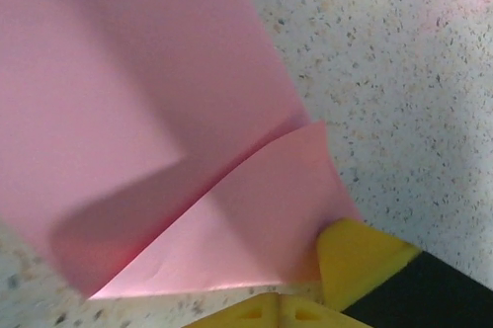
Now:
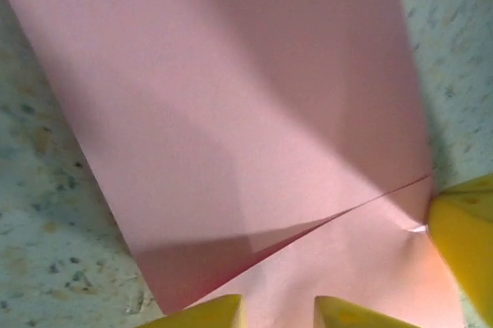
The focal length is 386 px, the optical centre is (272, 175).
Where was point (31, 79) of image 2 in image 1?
out of view
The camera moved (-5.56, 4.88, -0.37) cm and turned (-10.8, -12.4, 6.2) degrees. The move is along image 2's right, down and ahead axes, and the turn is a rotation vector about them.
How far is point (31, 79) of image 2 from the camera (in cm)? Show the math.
In image 1: out of view, so can't triangulate
Depth: about 8.4 cm
